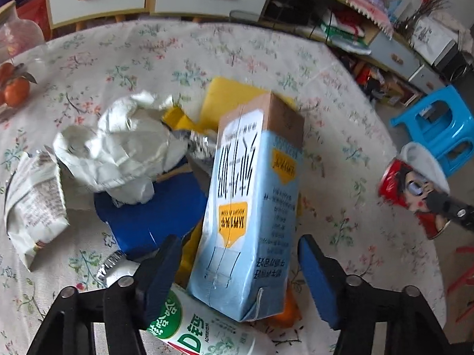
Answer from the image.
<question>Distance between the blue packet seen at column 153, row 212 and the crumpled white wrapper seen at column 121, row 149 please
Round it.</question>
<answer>Roughly 5 centimeters.</answer>
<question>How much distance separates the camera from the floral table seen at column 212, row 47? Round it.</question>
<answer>Roughly 25 centimeters.</answer>
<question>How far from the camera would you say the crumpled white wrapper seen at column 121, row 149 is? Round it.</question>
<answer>Roughly 9 centimeters.</answer>
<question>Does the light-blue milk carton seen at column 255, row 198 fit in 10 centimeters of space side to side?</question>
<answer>Yes.</answer>
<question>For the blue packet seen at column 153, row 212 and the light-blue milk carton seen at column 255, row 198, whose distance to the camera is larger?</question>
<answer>The blue packet.</answer>
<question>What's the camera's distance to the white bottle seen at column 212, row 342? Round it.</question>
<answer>Roughly 9 centimeters.</answer>
